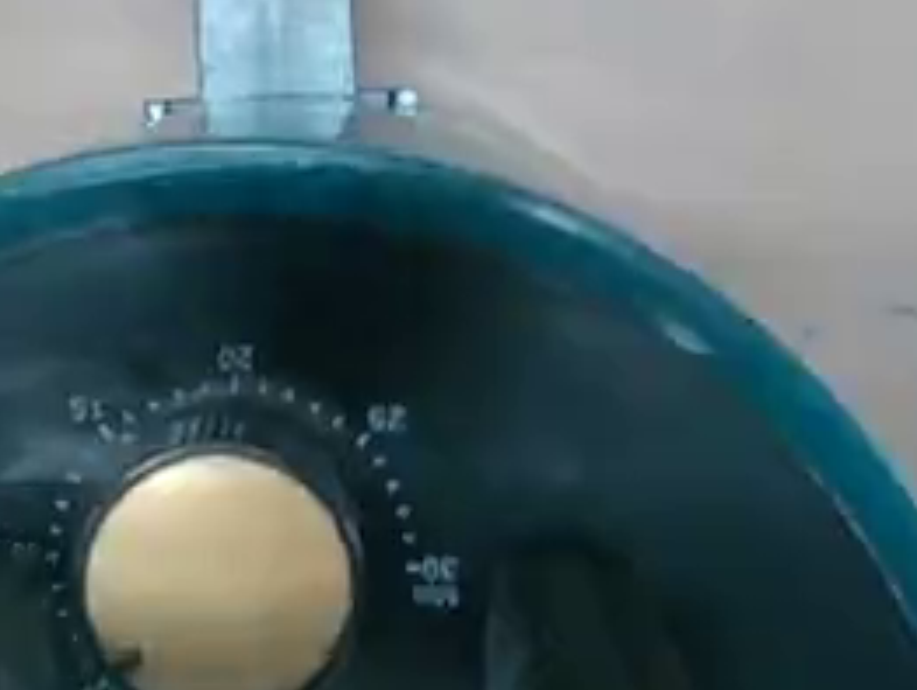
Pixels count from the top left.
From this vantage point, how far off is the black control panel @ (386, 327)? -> 17.3 centimeters, roughly.
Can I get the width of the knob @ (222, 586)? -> 3.1 centimeters or so.
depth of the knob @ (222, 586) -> That's 15.5 centimeters.
